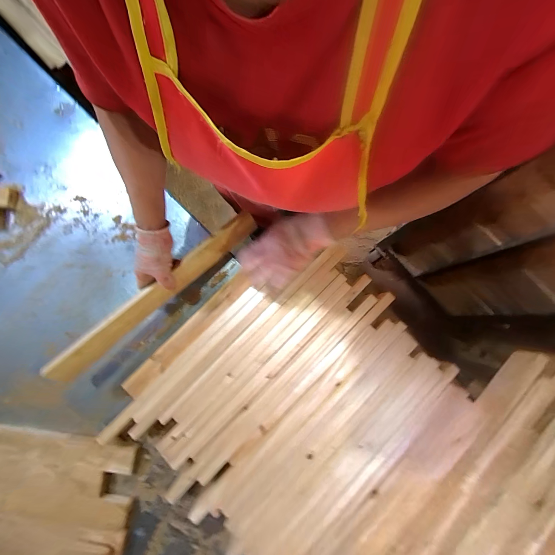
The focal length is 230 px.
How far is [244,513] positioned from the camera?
43.1cm

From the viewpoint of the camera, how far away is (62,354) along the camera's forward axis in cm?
44.3

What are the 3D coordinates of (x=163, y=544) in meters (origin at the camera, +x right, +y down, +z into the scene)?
(-0.237, 0.553, 0.487)

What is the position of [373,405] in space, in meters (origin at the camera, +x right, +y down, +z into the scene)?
(0.190, 0.252, 0.462)

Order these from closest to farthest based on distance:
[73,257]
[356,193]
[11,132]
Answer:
[356,193] → [73,257] → [11,132]

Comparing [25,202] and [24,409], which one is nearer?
[24,409]

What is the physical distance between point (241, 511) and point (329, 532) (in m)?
0.167

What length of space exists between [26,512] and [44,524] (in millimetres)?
45

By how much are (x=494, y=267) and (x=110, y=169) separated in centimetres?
118.5

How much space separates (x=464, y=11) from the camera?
0.429ft

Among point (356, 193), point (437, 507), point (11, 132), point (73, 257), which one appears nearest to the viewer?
point (356, 193)

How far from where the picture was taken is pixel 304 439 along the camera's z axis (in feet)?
1.485

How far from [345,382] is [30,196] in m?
0.902

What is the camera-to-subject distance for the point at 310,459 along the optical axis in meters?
0.450

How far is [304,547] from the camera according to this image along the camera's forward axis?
1.403 feet

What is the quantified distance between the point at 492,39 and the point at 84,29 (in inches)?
10.86

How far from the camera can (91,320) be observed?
54.9cm

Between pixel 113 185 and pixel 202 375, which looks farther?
pixel 113 185

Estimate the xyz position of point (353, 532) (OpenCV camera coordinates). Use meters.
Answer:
(0.140, 0.467, 0.429)

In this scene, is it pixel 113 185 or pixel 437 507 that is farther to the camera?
pixel 113 185

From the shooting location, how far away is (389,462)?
0.447 metres

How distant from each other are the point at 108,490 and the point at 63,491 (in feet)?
0.288

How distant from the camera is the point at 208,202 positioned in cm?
144.5
